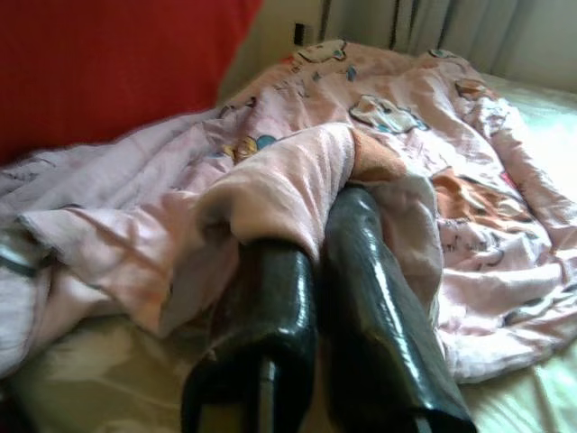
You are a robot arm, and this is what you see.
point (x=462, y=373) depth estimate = 396 millimeters
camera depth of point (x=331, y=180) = 86 millimeters
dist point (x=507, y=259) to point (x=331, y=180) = 523 millimeters
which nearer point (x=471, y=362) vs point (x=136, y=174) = Point (x=471, y=362)
